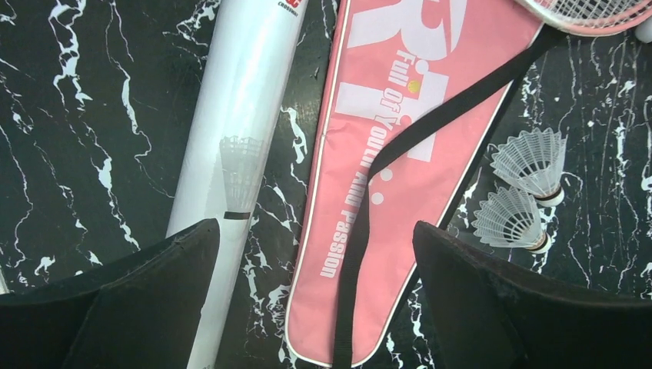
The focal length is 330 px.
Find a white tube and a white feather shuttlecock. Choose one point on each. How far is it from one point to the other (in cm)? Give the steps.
White tube: pixel (257, 31), depth ≈ 24.1 cm
White feather shuttlecock: pixel (241, 149), depth ≈ 25.1 cm
Gap in the image plane ≈ 8.6 cm
Depth gap = 25.1 − 24.1 = 1.0 cm
Distance = √(gap in the image plane² + depth gap²) = √(8.6² + 1.0²) = 8.7 cm
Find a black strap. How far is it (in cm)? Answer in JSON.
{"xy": [485, 88], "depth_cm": 31.5}
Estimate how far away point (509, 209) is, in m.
0.35
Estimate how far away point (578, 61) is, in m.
0.34
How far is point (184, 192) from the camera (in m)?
0.26
